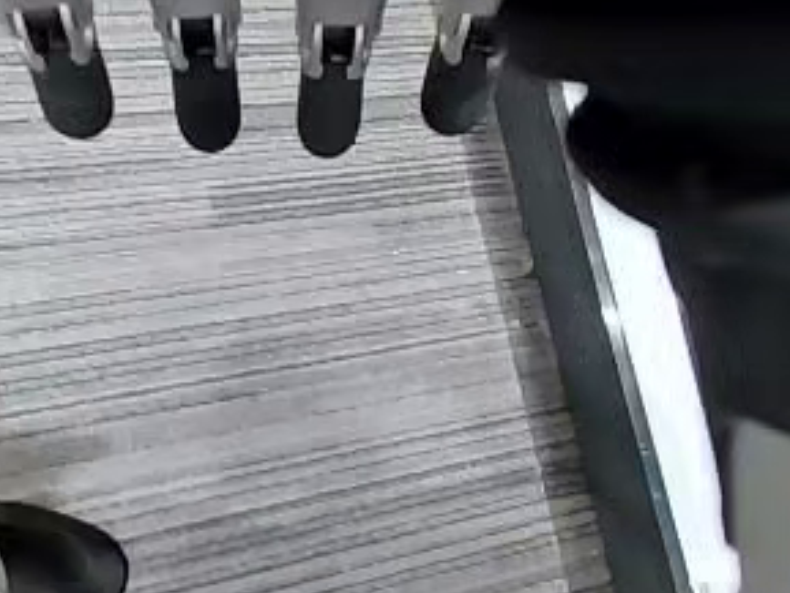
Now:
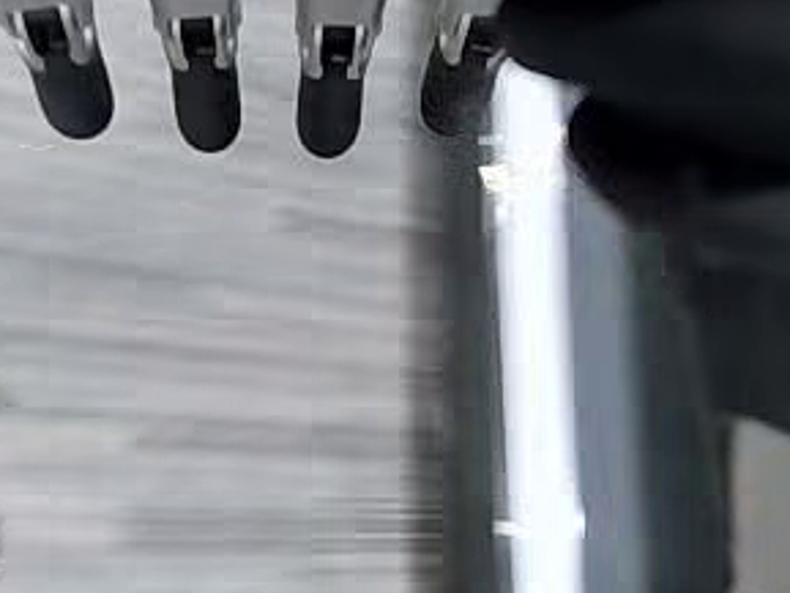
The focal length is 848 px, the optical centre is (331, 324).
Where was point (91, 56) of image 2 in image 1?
on the gripper
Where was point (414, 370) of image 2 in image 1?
hidden
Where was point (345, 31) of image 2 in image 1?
on the gripper
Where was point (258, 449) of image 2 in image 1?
hidden
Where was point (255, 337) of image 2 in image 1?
hidden
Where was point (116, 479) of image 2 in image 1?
[217, 162]
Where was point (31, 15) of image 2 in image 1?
on the gripper
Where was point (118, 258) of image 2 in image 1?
out of view
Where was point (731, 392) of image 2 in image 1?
on the gripper
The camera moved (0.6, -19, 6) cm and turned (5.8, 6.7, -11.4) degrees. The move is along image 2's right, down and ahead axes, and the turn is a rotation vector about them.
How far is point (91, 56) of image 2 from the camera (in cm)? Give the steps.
Same point in image 1: it moves with the camera, so can't triangulate
Depth ≈ 17.0 cm
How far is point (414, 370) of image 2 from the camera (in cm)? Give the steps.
Same point in image 1: hidden, so can't triangulate
Depth ≈ 71.8 cm
